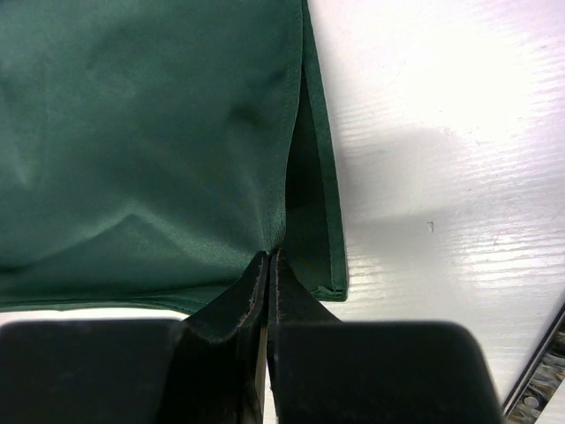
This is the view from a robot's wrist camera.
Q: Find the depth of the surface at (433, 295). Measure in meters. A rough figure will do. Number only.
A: 0.19
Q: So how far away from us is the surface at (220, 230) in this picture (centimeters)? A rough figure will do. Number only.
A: 21
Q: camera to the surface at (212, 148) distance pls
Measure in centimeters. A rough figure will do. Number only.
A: 21
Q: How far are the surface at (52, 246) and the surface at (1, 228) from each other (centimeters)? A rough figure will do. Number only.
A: 5
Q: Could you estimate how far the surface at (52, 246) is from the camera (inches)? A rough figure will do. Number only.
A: 10
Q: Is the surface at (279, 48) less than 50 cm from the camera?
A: Yes
